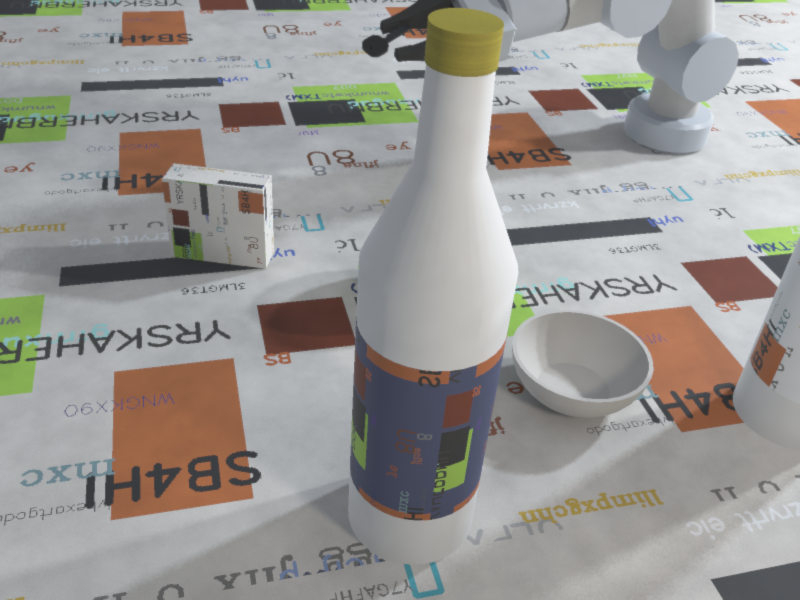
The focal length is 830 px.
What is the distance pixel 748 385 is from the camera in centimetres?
58.2

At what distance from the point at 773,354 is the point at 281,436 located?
331 millimetres

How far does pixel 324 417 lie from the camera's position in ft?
1.86

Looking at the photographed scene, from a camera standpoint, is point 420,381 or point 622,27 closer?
point 420,381

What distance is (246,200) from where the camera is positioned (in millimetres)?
660

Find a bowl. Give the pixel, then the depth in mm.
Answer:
(581, 362), 622 mm

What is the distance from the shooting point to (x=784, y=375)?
0.55 meters

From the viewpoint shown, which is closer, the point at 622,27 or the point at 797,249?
the point at 797,249

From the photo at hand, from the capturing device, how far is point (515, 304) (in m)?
0.68

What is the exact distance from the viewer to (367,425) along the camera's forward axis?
1.409 ft

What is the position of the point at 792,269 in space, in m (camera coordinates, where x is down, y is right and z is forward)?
(-0.019, 0.250, 0.529)

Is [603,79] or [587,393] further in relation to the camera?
[603,79]

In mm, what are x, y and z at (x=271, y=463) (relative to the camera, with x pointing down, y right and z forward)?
(104, -82, 531)

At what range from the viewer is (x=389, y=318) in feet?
1.24

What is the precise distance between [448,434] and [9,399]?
322mm

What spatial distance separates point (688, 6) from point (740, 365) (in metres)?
0.39

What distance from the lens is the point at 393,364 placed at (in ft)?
1.29

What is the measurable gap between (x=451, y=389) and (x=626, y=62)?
2.864 feet

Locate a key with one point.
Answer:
[380, 44]
